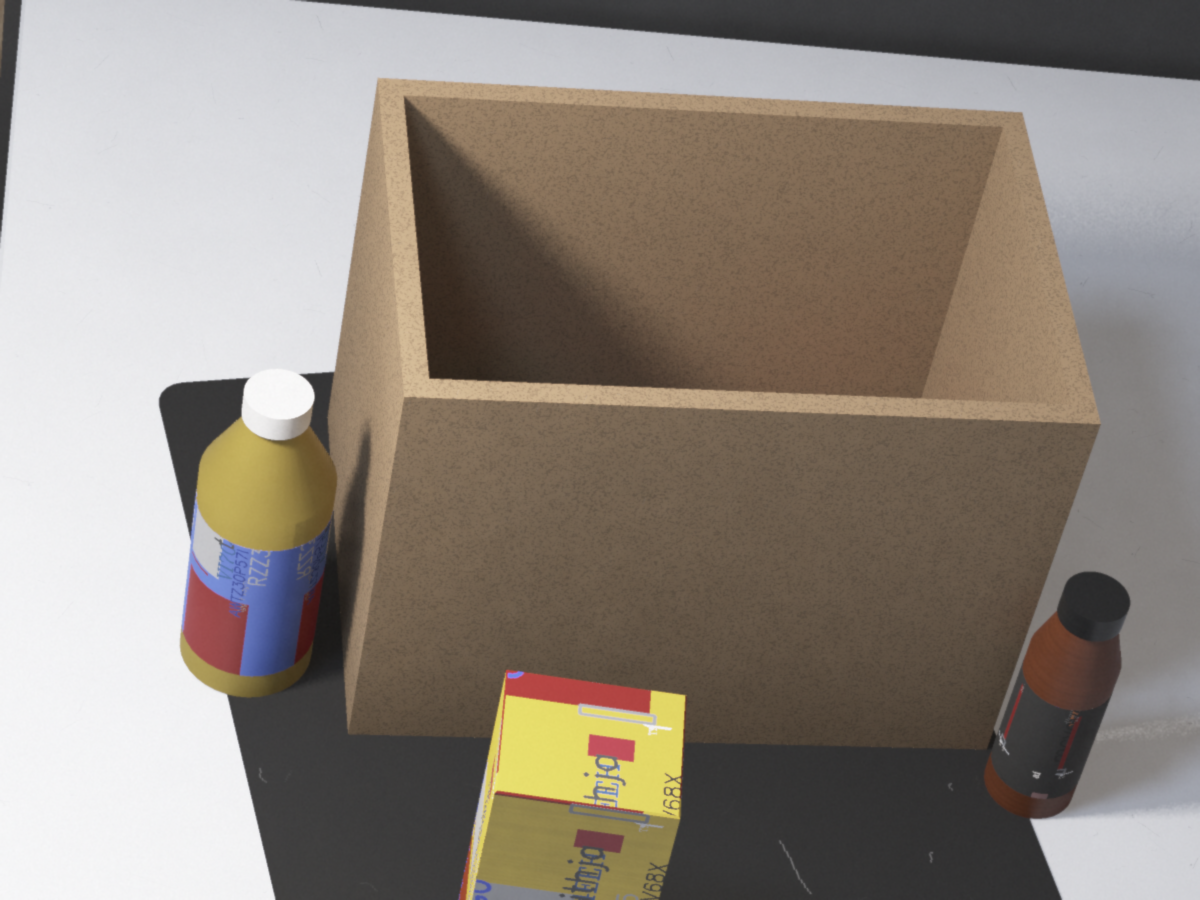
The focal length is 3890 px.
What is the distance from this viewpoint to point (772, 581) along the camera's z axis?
1.717 m

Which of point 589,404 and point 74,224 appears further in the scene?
point 74,224

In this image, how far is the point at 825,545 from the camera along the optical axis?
5.587 ft

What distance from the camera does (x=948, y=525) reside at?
1.701 m

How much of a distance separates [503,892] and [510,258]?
1.214 feet

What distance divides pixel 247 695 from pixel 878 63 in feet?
1.953

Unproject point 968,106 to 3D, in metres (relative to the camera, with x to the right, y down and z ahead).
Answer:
(0.203, -0.189, 2.143)

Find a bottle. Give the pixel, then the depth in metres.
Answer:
[1059, 699], 1.735 metres

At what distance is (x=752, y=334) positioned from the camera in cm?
187.3

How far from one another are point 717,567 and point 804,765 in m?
0.136

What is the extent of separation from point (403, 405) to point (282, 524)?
108 mm

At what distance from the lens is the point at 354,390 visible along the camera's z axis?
5.879ft

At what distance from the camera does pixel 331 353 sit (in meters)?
1.935

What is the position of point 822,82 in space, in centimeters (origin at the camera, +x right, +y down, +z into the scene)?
(12.2, -20.2, 213.8)

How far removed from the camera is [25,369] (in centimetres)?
189.5

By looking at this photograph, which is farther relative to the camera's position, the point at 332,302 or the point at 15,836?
the point at 332,302

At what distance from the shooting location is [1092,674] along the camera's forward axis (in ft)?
5.661

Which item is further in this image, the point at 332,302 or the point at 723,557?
the point at 332,302
